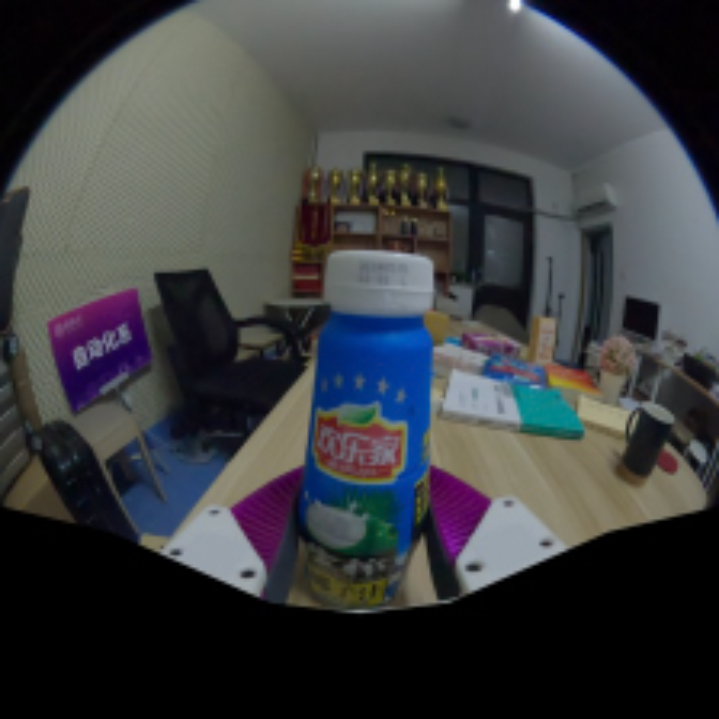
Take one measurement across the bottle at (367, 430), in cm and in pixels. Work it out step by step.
Physical span: about 4.2 cm
Opposite edges: (310, 424), (428, 437)
Span in pixels = sqrt((428 - 310)^2 + (437 - 424)^2) = 119 px
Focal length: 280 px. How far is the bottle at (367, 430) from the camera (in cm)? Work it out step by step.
Distance from the camera = focal length * physical span / span in pixels = 280 * 4.2 / 119 = 9.9 cm
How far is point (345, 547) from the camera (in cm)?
10.0
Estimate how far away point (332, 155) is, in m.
2.90
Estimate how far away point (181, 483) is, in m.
1.07
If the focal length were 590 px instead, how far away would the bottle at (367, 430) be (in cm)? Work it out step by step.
Distance from the camera = focal length * physical span / span in pixels = 590 * 4.2 / 119 = 20.8 cm
